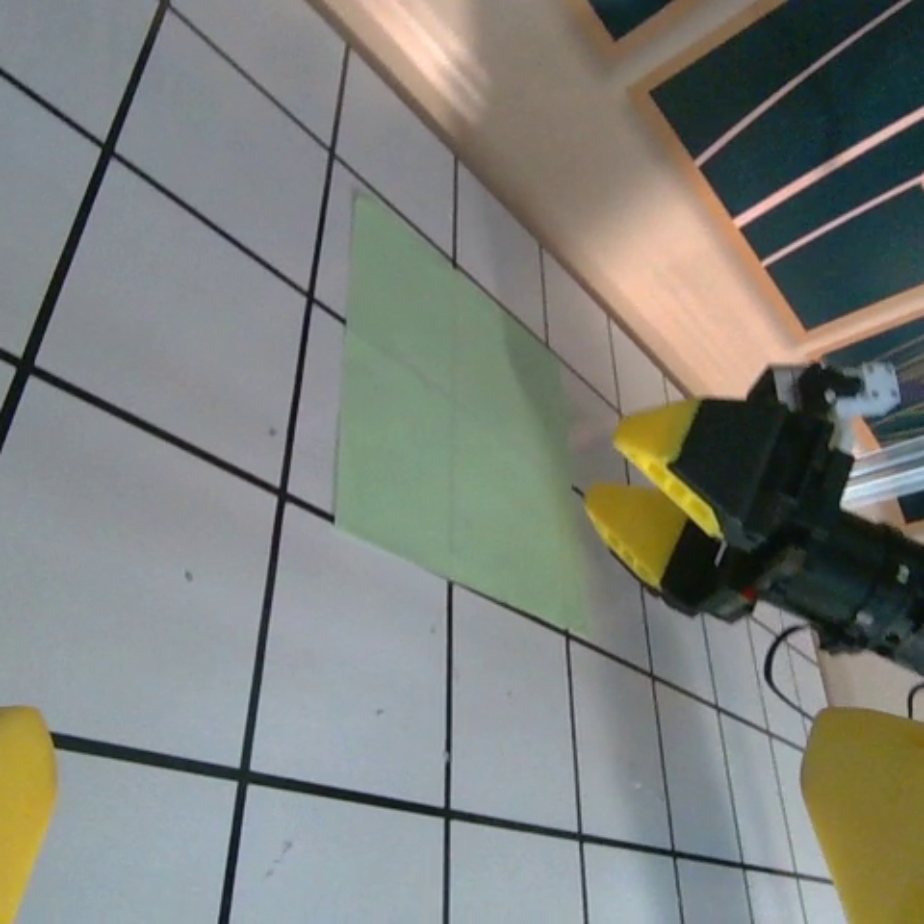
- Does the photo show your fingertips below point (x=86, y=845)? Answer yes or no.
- No
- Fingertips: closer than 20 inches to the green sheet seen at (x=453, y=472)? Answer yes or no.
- Yes
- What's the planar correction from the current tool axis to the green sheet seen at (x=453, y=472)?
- Right by 0.6 inches / down by 3.9 inches
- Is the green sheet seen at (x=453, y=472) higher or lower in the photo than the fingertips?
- Higher
